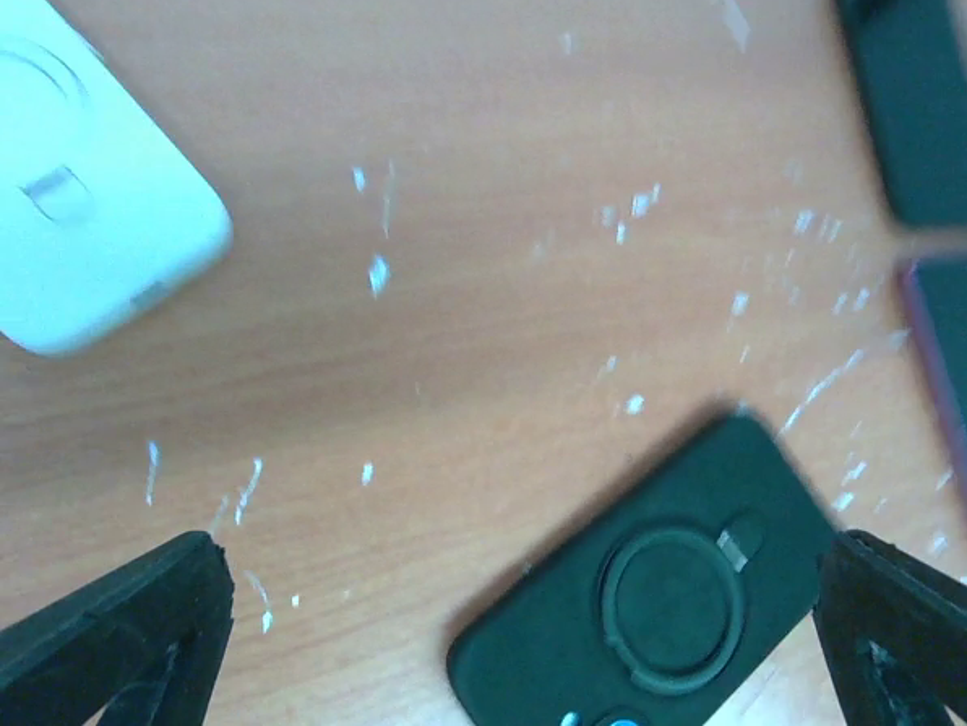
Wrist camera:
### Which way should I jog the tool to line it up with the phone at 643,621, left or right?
To line up with the phone at 643,621, the gripper must shift right.

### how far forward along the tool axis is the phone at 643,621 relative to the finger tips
The forward offset of the phone at 643,621 from the gripper's fingertips along the gripper's axis is 8.5 cm.

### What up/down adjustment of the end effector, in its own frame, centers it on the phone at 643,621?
The up/down move of the end effector in its own frame that lines it up with the phone at 643,621 is 10.8 cm down.

